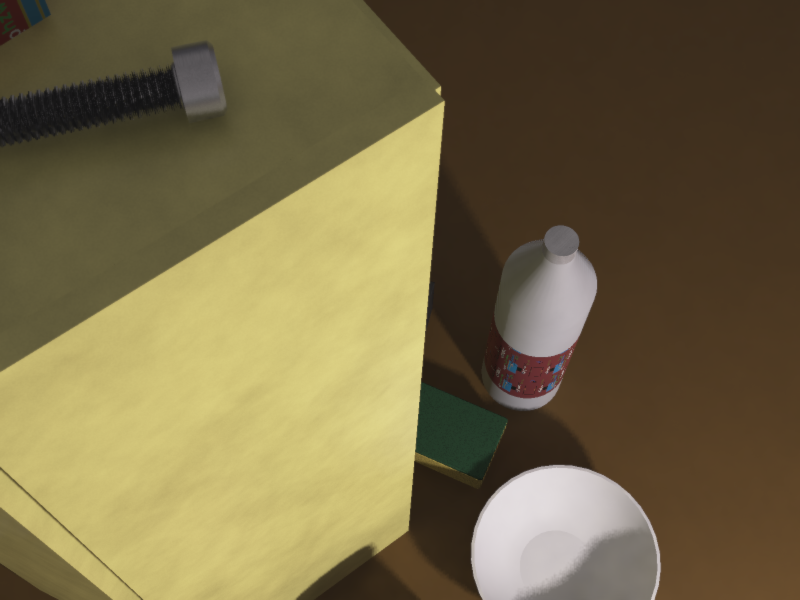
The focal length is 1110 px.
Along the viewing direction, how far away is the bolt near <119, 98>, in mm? 441mm
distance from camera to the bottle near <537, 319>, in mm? 1003mm
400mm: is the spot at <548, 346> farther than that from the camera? yes
